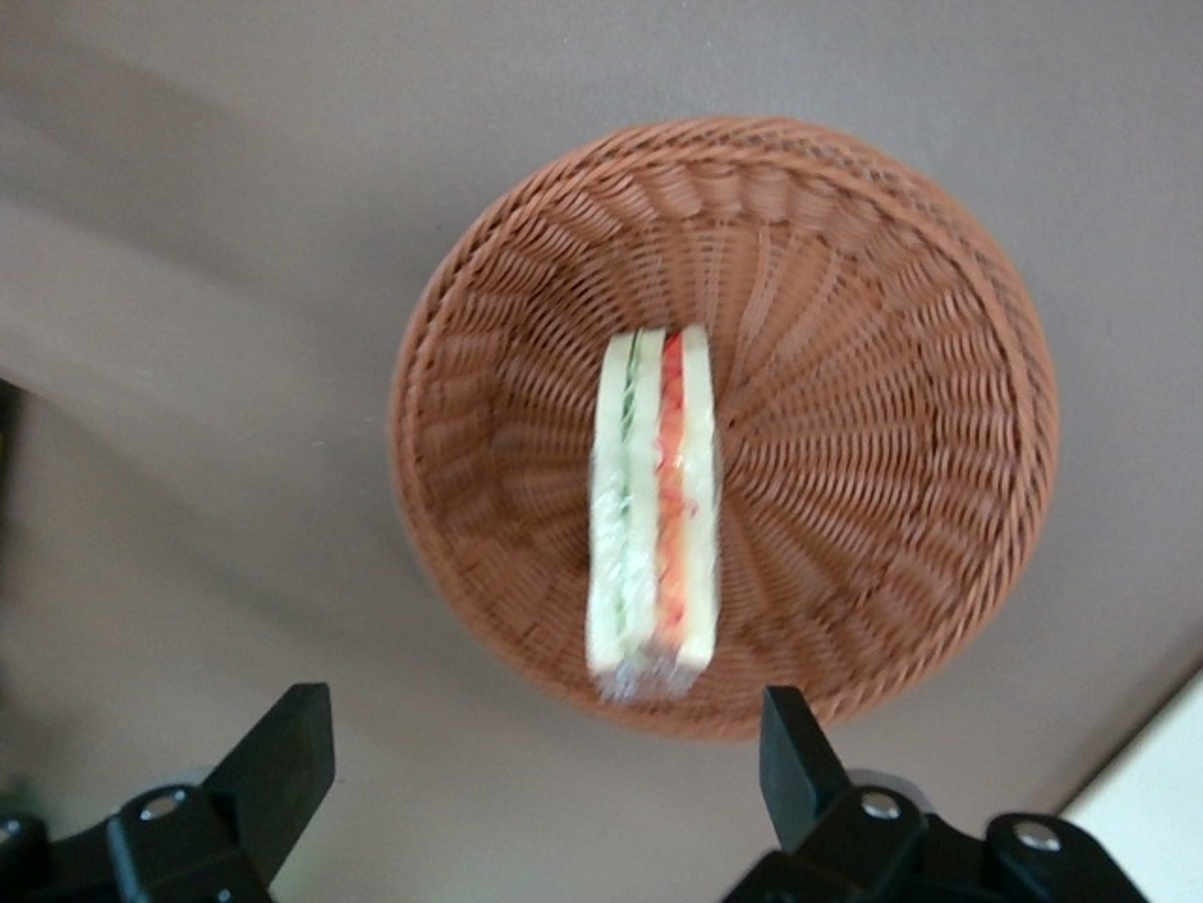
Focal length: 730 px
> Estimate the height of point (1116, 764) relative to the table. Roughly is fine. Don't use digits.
zero centimetres
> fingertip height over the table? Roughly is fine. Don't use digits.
twenty-three centimetres
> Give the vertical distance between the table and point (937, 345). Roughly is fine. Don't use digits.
two centimetres
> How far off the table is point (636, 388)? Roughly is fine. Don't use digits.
six centimetres
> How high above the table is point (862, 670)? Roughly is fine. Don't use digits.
four centimetres
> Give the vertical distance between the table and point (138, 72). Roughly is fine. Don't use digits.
zero centimetres
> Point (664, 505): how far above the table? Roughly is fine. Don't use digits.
nine centimetres
